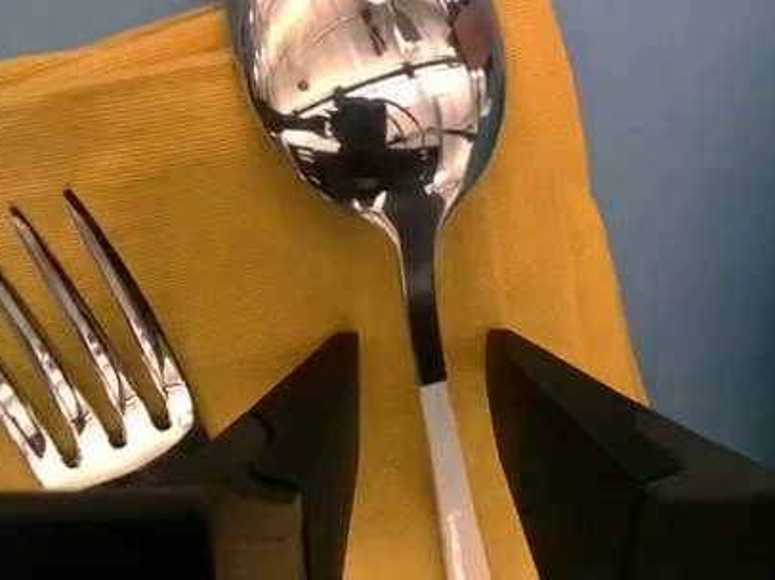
1. If the photo were a map with north at the top, would the spoon at [363, 48] be north of the fork at [134, 445]?
yes
2. Suppose someone at the camera is told the spoon at [363, 48] is leftward of the fork at [134, 445]. Were they told the truth?
no
3. Which side of the fork at [134, 445] needs a block so the spoon at [363, 48] can't slide sideways into it, right or left, from the camera's view?
right
